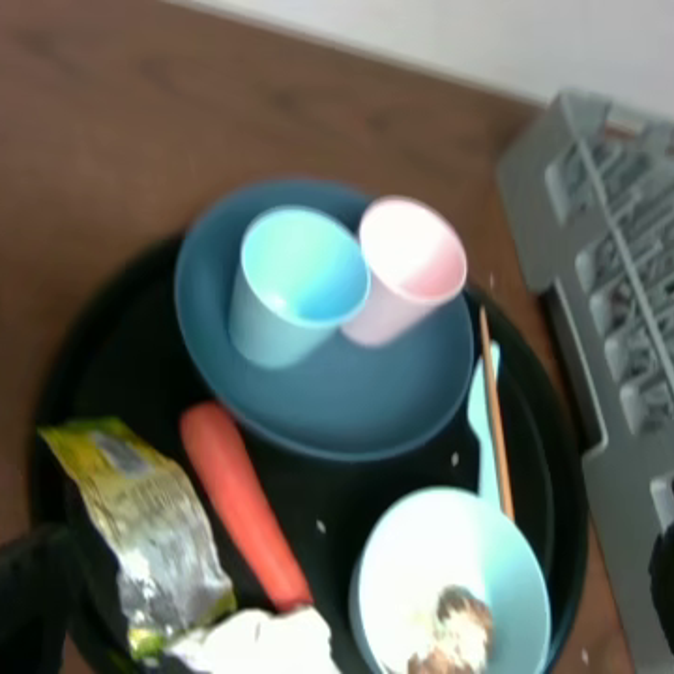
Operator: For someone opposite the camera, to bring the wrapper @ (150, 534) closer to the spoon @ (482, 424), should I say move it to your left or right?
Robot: left
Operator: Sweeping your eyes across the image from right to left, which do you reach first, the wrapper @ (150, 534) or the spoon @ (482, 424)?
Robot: the spoon
